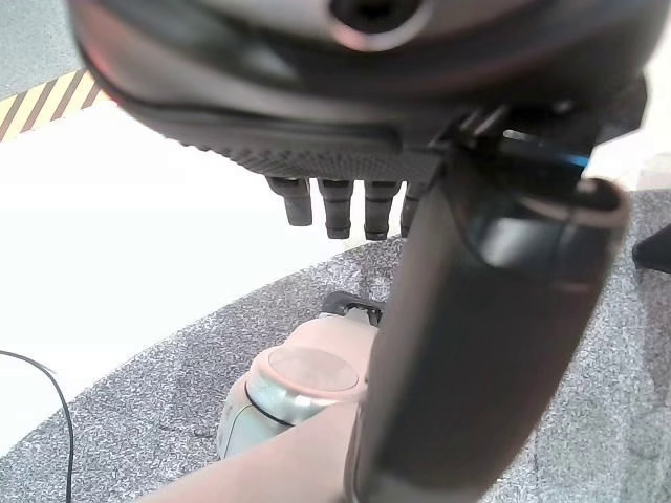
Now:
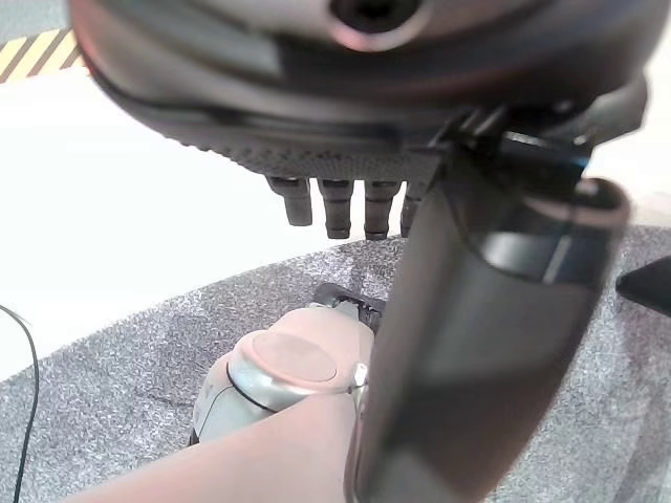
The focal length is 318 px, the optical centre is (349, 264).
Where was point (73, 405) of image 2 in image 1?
[102, 446]
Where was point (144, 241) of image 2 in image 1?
[150, 276]
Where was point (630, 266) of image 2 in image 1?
[645, 233]
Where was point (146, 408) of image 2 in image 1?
[172, 440]
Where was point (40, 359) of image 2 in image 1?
[67, 404]
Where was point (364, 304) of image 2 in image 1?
[373, 309]
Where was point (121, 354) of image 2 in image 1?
[141, 390]
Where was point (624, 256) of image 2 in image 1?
[636, 224]
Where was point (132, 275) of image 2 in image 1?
[143, 310]
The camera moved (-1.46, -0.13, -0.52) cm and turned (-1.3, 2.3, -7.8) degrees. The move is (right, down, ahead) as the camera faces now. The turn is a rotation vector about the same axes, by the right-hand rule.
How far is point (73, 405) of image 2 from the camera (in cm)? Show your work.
In image 1: (102, 446)
Lens distortion: small
Corrected for the turn = (102, 446) rotated by (1.3, -2.3, 7.8) degrees = (61, 406)
Disparity in x = 61 - 73 = -12 px
Pixels from centre = 61 - 349 = -288 px
Depth = (focal length * move right - pixels from centre * move ahead) / disparity = (318 * (-1.46) - (-288) * (-0.52)) / (-12) = (-464.28 - 149.76) / (-12) = -614.04 / (-12) = 51.2 cm
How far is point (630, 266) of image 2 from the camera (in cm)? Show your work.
In image 1: (645, 233)
Lens distortion: small
Corrected for the turn = (645, 233) rotated by (1.3, -2.3, 7.8) degrees = (624, 265)
Disparity in x = 624 - 630 = -6 px, too small to triangulate
Estimated depth ~ 54.6 cm
